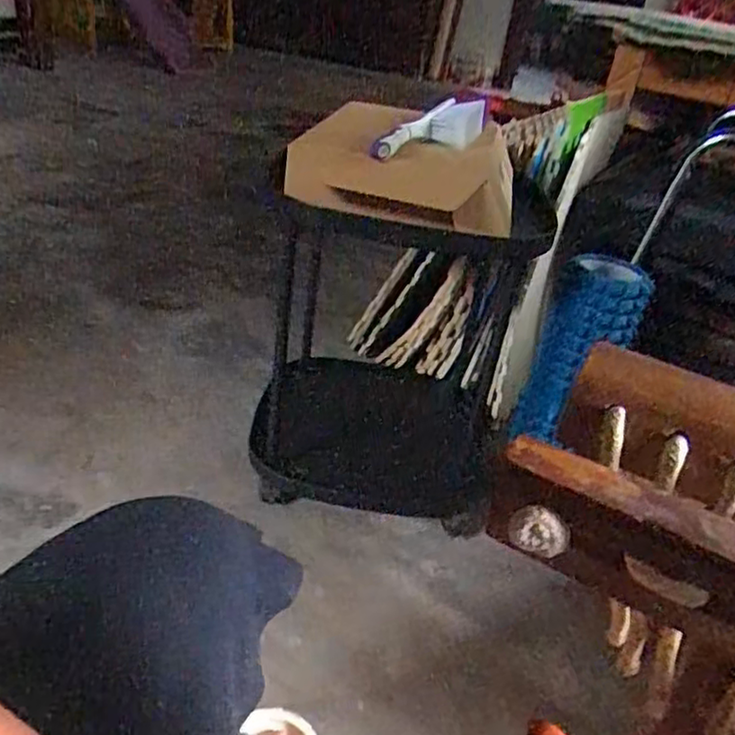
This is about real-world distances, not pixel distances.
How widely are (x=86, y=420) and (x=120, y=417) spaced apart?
6.4 centimetres

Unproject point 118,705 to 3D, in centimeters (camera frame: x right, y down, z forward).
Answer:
(-15.5, 21.1, 43.3)

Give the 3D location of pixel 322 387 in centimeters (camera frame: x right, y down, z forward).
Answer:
(-7.8, 3.5, 119.3)

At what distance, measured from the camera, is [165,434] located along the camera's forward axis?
1357 mm

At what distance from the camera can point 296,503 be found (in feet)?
3.77

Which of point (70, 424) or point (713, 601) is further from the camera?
point (70, 424)

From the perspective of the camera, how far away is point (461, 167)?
2.966 feet

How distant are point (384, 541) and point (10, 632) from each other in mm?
746

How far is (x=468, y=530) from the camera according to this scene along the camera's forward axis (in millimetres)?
1138

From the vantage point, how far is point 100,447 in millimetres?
1317

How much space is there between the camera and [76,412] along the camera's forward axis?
4.362 ft

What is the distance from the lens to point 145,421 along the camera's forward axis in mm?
1339

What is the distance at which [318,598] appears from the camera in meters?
1.00

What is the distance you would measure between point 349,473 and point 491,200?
0.52 meters

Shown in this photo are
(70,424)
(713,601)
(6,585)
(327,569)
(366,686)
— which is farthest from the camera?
(70,424)

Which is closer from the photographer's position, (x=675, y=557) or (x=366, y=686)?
(x=675, y=557)

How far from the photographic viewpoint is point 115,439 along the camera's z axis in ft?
4.34

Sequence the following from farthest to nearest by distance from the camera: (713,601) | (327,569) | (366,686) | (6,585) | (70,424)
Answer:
(70,424) → (327,569) → (366,686) → (6,585) → (713,601)

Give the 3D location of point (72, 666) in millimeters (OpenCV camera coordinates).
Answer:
(-181, 183, 426)

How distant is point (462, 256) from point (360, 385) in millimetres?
324

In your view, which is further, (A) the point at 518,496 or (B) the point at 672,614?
(A) the point at 518,496

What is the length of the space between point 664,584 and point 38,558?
380 millimetres

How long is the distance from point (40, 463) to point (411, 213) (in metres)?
0.75
